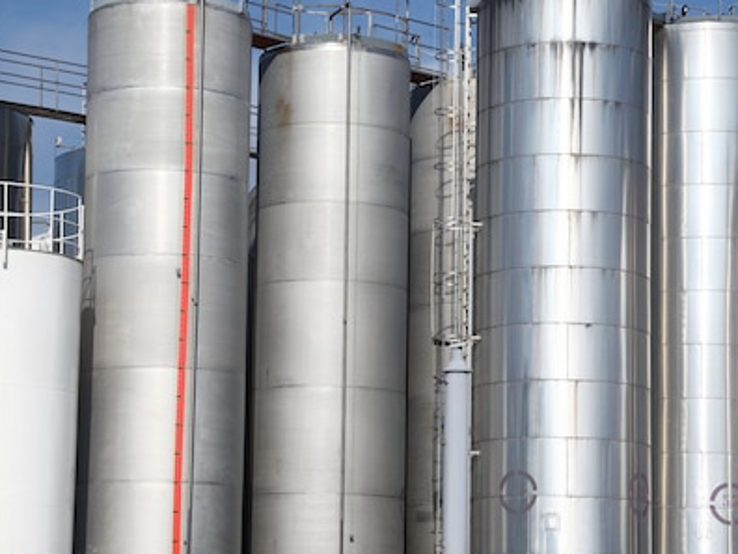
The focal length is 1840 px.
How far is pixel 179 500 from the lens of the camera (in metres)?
37.4

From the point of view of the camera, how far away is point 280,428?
132 feet

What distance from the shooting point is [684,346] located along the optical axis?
4060 cm

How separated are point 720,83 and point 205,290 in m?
12.5

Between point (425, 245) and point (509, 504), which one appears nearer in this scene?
point (509, 504)

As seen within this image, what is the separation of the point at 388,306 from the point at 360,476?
385 cm

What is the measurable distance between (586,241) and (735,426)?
620cm

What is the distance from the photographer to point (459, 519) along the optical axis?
33257 millimetres

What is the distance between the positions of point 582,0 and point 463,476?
10746mm

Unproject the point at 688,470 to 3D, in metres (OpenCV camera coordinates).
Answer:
(6.99, 4.24, 40.09)

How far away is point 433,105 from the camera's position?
45044mm

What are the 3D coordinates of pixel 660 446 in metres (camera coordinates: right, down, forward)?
(6.41, 3.73, 40.36)

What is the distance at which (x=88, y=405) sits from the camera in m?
38.0

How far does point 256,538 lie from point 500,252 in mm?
8348

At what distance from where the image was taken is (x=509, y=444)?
3684cm

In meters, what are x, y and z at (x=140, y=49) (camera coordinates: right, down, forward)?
(-4.83, -4.81, 39.15)

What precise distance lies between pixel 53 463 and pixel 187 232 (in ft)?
19.5

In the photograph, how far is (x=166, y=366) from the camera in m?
37.9

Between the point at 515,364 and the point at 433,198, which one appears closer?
the point at 515,364

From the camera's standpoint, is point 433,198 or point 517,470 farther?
point 433,198

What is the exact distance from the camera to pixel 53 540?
35.0m
